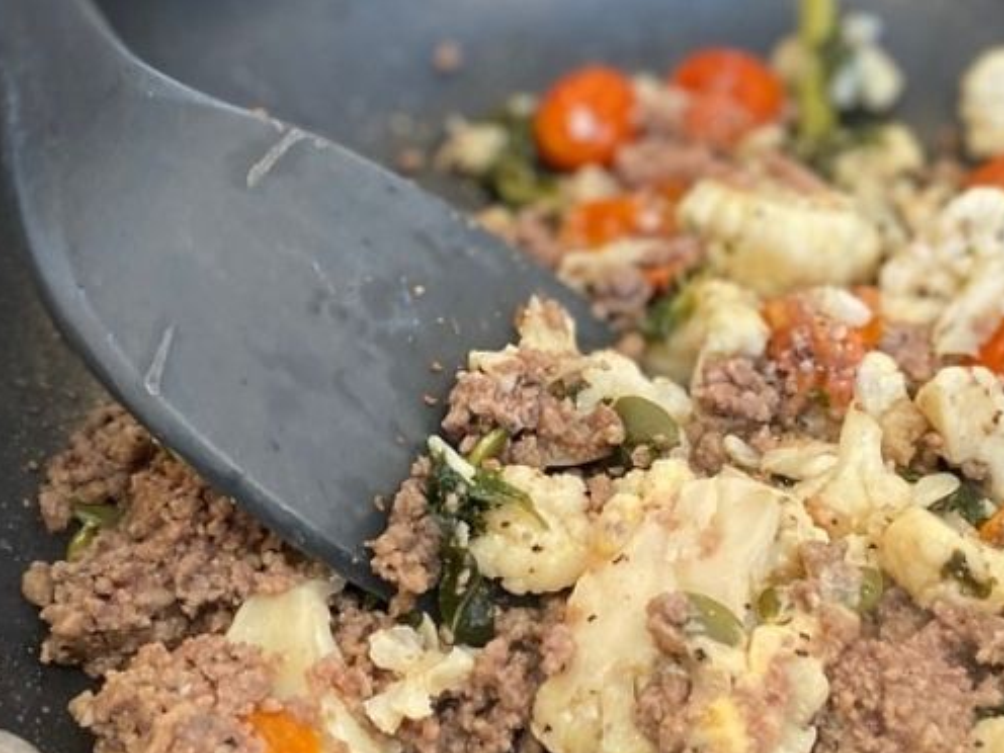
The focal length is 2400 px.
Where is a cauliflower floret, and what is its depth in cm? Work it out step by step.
Pixel: (634, 575)
Edges: (551, 751), (737, 472)
Apparent size = √((737 - 551)² + (751 - 472)²) = 335 px
Real size ≈ 5.0 cm
Depth = focal length · real size / apparent size = 2400 · 5.0 / 335 = 35.8 cm
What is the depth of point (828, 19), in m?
0.477
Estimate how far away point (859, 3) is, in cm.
48.8
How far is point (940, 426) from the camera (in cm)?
38.9
